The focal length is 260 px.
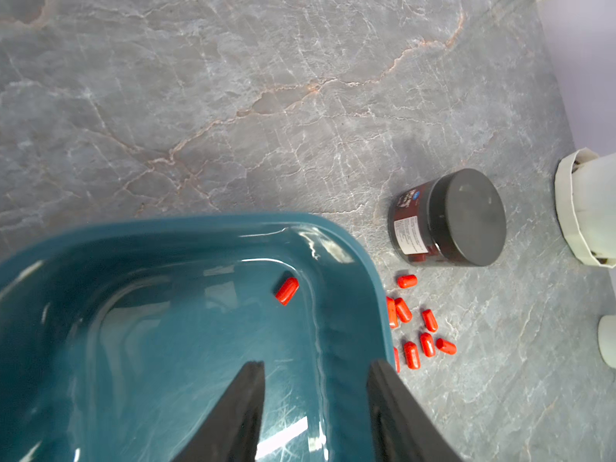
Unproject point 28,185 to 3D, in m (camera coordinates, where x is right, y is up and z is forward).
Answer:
(-0.145, 0.022, 0.136)

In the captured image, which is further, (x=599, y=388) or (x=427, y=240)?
(x=599, y=388)

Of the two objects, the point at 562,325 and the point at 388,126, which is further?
the point at 562,325

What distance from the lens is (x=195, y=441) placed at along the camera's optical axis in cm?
6.3

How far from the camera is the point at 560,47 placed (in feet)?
1.423

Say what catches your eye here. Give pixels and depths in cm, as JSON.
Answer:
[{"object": "teal rectangular plastic storage box", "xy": [178, 320], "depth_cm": 15.5}]

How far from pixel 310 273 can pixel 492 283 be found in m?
0.223

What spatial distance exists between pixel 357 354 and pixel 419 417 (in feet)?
0.302

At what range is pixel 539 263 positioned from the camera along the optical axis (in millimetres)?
324

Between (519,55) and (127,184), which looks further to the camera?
(519,55)

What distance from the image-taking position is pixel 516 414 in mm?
270

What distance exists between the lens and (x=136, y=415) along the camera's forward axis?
5.60 inches

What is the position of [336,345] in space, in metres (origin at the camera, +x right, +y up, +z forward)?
(0.019, -0.072, 0.175)

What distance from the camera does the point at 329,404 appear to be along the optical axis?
183 mm

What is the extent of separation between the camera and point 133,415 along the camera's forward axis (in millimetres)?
142

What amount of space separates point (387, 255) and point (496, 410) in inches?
7.59

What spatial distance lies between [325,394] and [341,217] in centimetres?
12.2

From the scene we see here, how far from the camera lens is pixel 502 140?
0.324 m
